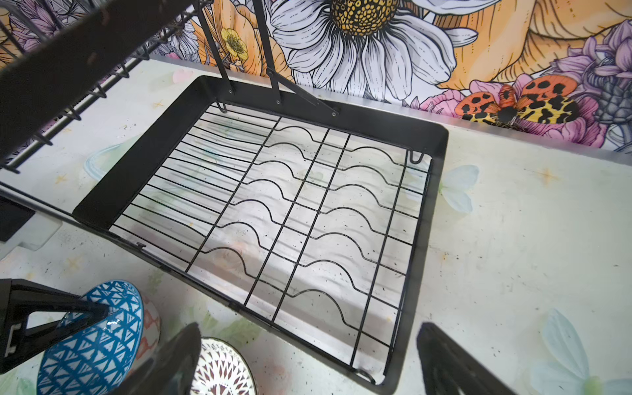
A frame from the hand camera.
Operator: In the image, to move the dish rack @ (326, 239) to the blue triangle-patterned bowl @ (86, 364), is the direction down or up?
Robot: down
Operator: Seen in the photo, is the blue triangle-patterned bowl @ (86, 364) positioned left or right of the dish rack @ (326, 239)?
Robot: left
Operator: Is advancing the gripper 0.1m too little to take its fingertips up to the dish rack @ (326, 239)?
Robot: yes
